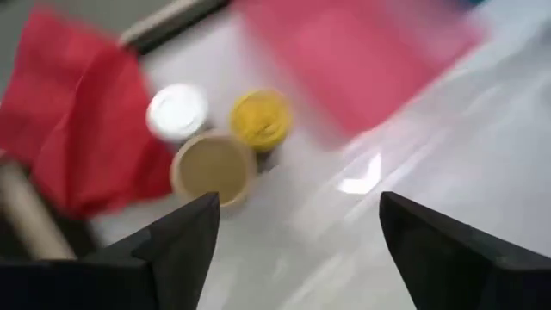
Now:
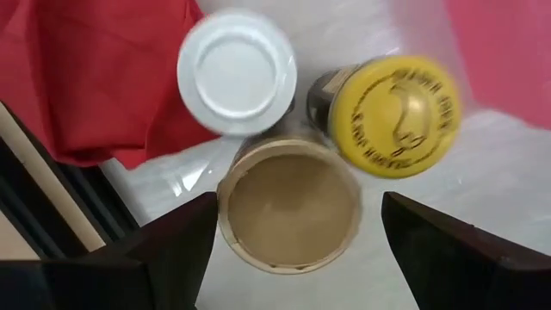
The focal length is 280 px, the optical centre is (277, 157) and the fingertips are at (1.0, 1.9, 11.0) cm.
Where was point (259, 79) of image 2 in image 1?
[187, 111]
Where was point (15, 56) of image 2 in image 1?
[55, 142]
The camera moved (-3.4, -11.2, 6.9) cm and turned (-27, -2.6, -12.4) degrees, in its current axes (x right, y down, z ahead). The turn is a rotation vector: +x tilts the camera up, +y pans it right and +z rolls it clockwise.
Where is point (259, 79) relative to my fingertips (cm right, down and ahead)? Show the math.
Match in image 1: (187, 111)
Lens distortion: small
With the camera's turn undone = (187, 111) rotated by (27, 2.6, 12.4) degrees = (212, -69)
Parallax in y = -69 - 79 = -148 px
Pixels from centre = -69 - 157 = -226 px
Depth = (focal length * move down - pixels from centre * move ahead) / parallax = (280 * (-11.2) - (-226) * 6.9) / (-148) = (-3136 - (-1559.4)) / (-148) = -1576.6 / (-148) = 10.7 cm
Right of the camera = (x - centre x) * depth / focal length = (259 - 277) * 10.7 / 280 = -0.7 cm
Down from the camera = (y - centre y) * depth / focal length = (79 - 157) * 10.7 / 280 = -3.0 cm
Offset = (right, down, depth) - fingertips = (-0.7, -3.0, 10.7) - (1.0, 1.9, 11.0) = (-1.7, -4.9, -0.3) cm
Between the fingers? no
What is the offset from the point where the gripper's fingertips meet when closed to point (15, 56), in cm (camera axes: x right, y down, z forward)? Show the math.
Match in image 1: (55, 142)
Lens distortion: small
With the camera's turn undone = (55, 142) rotated by (27, 2.6, 12.4) degrees = (59, -59)
Parallax in y = -59 - 56 = -115 px
Pixels from centre = -59 - 157 = -216 px
Depth = (focal length * move down - pixels from centre * move ahead) / parallax = (280 * (-11.2) - (-216) * 6.9) / (-115) = (-3136 - (-1490.4)) / (-115) = -1645.6 / (-115) = 14.3 cm
Right of the camera = (x - centre x) * depth / focal length = (15 - 277) * 14.3 / 280 = -13.4 cm
Down from the camera = (y - centre y) * depth / focal length = (56 - 157) * 14.3 / 280 = -5.2 cm
Offset = (right, down, depth) - fingertips = (-13.4, -5.2, 14.3) - (1.0, 1.9, 11.0) = (-14.4, -7.1, 3.3) cm
Between the fingers? no
